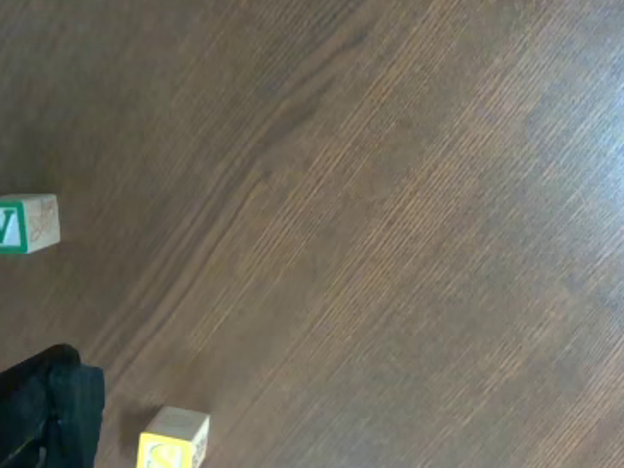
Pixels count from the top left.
Break down the path from the hand to the small block seen at [175, 436] into its three gripper-frame parts. (in cm) Use signs: + is right and up and forward.

(-10.4, -19.3, 15.2)

How far to the side of the end effector does the green-faced cube seen at [14, 218] lie? (in cm) Count right as positive.

-19.0

What depth would a depth sensor at the camera report for the green-faced cube seen at [14, 218]? (in cm)

30.4

